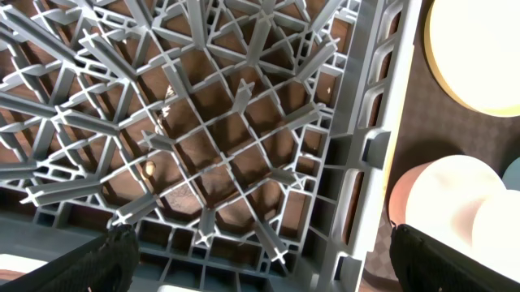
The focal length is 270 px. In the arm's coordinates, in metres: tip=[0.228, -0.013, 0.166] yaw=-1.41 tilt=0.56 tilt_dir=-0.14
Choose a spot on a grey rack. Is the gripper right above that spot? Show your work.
Grey rack: at (314, 262)
Spot straight below the gripper: (229, 192)
Error right in the image ≈ 0.077 m
Error up in the image ≈ -0.062 m
Image right, in the arm's axes = (cos(yaw), sin(yaw)) = (cos(-1.41), sin(-1.41)) = (0.160, -0.987)
Image up, in the arm's axes = (-sin(yaw), cos(yaw)) = (0.987, 0.160)
Move = error right * image right + error up * image up = 0.077 * (0.160, -0.987) + (-0.062) * (0.987, 0.160) = (-0.049, -0.086) m
New position = tip + move = (0.228, -0.013) + (-0.049, -0.086) = (0.179, -0.099) m
Length of the move = sqrt((-0.049)^2 + (-0.086)^2) = 0.099 m
Lined up (within 0.02 m)? 0.099 >= 0.02, so no
